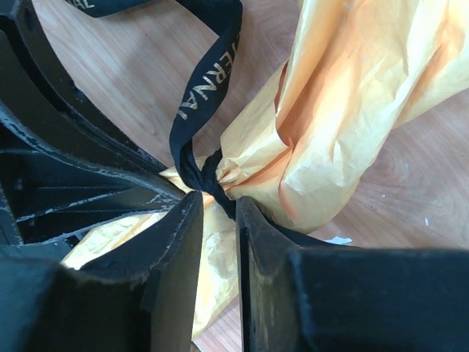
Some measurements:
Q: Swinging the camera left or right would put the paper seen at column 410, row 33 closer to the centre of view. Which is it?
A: right
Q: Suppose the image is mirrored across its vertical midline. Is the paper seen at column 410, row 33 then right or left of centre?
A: left
